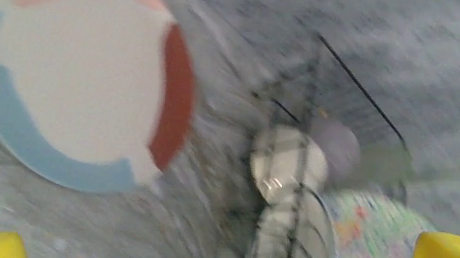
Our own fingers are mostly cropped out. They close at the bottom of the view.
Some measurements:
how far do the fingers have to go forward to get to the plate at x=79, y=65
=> Approximately 29.3 cm.
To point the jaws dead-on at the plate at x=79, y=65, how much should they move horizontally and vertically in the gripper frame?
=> It's 13.6 cm to the left and 5.5 cm down in the gripper's frame.
